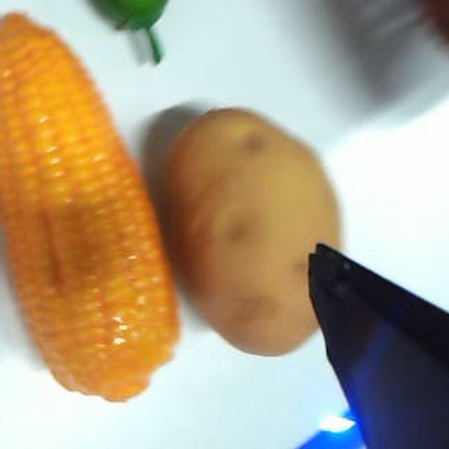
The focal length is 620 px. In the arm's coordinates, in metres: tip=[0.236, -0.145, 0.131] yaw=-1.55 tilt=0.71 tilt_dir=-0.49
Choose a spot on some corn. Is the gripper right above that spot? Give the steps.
Corn: at (77, 217)
Where the gripper would land: (49, 279)
Offset right in the image ≈ 0.007 m
Offset up in the image ≈ 0.019 m
Image right, in the arm's axes = (cos(yaw), sin(yaw)) = (cos(-1.55), sin(-1.55)) = (0.021, -1.000)
Image up, in the arm's axes = (-sin(yaw), cos(yaw)) = (1.000, 0.021)
Move = offset right · image right + offset up · image up = 0.007 · (0.021, -1.000) + 0.019 · (1.000, 0.021) = (0.019, -0.007) m
New position = tip + move = (0.236, -0.145) + (0.019, -0.007) = (0.255, -0.152) m
Distance to move = √(0.019² + (-0.007)²) = 0.02025 m
Lined up (within 0.02 m)? 0.02025 ≥ 0.02, so no
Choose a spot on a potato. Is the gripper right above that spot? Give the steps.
Potato: at (251, 206)
Where the gripper would land: (49, 279)
Offset right in the image ≈ 0.067 m
Offset up in the image ≈ 0.025 m
Image right, in the arm's axes = (cos(yaw), sin(yaw)) = (cos(-1.55), sin(-1.55)) = (0.021, -1.000)
Image up, in the arm's axes = (-sin(yaw), cos(yaw)) = (1.000, 0.021)
Move = offset right · image right + offset up · image up = 0.067 · (0.021, -1.000) + 0.025 · (1.000, 0.021) = (0.026, -0.066) m
New position = tip + move = (0.236, -0.145) + (0.026, -0.066) = (0.262, -0.211) m
Distance to move = √(0.026² + (-0.066)²) = 0.071 m
Lined up (within 0.02 m)? 0.071 ≥ 0.02, so no
